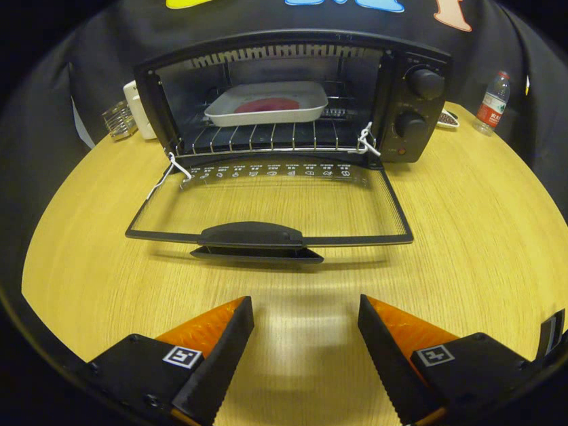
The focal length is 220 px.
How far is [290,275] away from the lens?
18.3 centimetres

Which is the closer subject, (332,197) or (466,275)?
(466,275)

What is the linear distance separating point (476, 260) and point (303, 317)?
0.193m

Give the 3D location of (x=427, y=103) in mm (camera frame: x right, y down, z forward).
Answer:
(145, -134, 163)

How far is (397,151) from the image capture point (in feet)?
0.735

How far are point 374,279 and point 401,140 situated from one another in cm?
17.4

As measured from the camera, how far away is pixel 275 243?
157 mm

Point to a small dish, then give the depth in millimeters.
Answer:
(448, 119), 364 millimeters

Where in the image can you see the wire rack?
(269,137)

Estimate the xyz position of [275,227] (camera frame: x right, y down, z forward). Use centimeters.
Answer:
(-0.6, 1.2, 16.4)

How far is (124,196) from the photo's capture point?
0.280 meters

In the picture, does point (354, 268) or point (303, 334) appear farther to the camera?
point (354, 268)

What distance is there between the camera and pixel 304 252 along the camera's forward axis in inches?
6.68

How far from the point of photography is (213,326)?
10.2 cm

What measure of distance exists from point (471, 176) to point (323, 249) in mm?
295

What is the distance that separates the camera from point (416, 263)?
173mm

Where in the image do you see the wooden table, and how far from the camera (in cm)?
(480, 235), 17.9 cm

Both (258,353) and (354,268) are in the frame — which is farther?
(354,268)

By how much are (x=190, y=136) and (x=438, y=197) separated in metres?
0.340

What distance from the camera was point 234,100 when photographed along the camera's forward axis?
29.8cm
